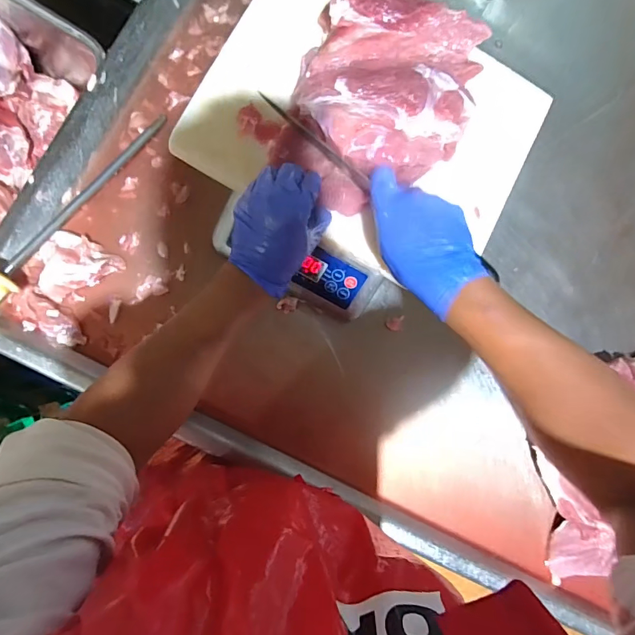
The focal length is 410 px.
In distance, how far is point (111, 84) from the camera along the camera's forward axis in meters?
0.56

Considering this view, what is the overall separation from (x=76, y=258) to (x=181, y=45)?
0.34m

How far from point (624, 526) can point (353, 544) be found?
0.19m

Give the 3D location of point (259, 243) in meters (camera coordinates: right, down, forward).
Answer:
(-0.057, -0.071, 0.401)

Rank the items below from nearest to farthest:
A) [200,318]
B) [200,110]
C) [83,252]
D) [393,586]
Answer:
[393,586] < [200,318] < [200,110] < [83,252]

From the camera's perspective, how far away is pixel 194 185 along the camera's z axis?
1.897 ft

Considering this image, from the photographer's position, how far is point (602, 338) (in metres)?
0.69

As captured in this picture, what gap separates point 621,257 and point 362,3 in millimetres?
565

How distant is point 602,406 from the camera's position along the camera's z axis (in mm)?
303

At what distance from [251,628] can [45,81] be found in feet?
3.65

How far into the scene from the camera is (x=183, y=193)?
57.7 centimetres

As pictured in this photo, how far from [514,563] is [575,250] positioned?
499 mm

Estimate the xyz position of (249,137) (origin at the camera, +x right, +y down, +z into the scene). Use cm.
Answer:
(-7.6, -19.4, 45.4)

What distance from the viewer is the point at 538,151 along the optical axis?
0.69 m

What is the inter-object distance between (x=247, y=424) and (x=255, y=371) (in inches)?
2.93

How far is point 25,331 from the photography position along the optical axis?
0.51m

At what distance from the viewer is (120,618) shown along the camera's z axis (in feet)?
0.63

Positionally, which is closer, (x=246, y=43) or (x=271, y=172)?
(x=271, y=172)

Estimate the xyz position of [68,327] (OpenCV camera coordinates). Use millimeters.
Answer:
(-329, 14, 529)

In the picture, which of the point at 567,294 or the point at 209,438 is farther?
the point at 567,294

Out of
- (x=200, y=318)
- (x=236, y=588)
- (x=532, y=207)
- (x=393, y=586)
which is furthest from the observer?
(x=532, y=207)

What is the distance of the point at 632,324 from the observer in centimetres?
70.5

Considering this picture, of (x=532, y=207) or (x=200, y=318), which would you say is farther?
(x=532, y=207)
